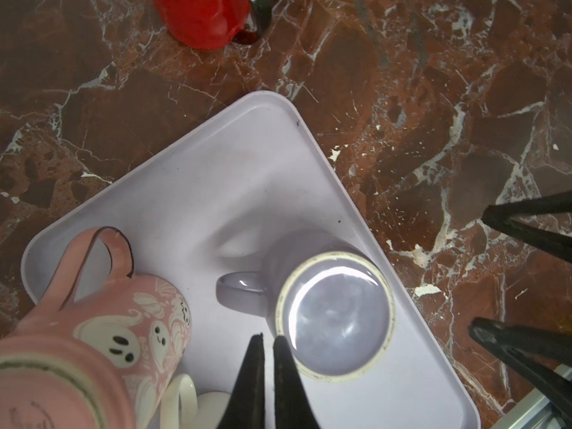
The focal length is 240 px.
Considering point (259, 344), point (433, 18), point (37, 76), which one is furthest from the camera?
point (433, 18)

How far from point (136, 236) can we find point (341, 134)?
21.2cm

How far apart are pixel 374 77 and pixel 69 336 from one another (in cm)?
29.5

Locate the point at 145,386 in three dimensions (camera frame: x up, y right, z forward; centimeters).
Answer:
(-8.5, -7.5, 12.3)

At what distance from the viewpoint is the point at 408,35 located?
25.0cm

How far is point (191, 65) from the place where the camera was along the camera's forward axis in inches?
8.63

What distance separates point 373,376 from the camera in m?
0.24

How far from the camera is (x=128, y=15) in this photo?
0.21 metres

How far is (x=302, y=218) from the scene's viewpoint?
231mm

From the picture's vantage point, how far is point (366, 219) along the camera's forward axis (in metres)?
0.24

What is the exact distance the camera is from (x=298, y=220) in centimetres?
23.0

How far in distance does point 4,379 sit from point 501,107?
0.42 metres

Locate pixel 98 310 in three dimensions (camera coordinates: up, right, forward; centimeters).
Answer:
(-5.1, -10.7, 13.0)

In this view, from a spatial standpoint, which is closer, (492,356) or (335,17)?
(335,17)

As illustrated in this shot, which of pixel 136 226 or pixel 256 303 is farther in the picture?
pixel 136 226

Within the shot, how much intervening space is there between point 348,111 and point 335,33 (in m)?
0.07

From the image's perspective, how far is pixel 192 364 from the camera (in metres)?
0.22

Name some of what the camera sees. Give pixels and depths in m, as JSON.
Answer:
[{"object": "mug handle", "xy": [239, 292], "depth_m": 0.182}, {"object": "pink ghost mug", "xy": [79, 334], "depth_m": 0.109}]
